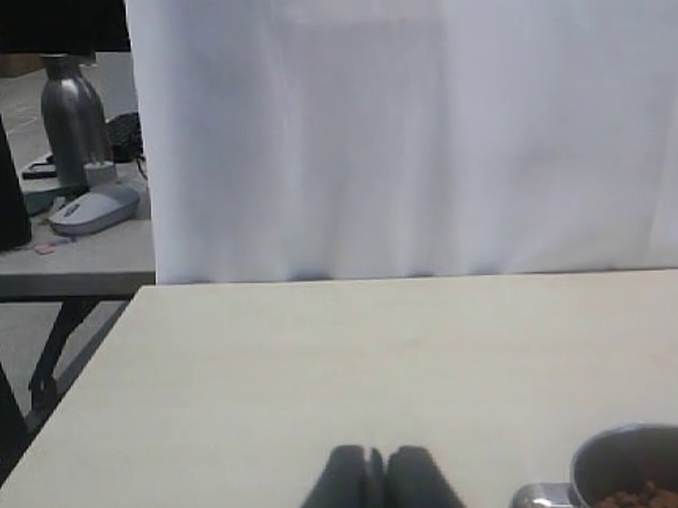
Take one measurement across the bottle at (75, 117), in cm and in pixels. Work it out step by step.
Real span ≈ 6.6 cm
Opposite edges: (44, 124), (102, 112)
Span in pixels = √((102 - 44)² + (124 - 112)²) = 59 px
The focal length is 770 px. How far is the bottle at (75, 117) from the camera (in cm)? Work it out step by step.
Distance = focal length · real span / span in pixels = 770 · 6.6 / 59 = 86.1 cm
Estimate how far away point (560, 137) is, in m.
0.62
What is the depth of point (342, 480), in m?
0.10
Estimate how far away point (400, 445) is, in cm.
46.6
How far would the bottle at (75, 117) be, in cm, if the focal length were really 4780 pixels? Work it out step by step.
Distance = focal length · real span / span in pixels = 4780 · 6.6 / 59 = 534.7 cm
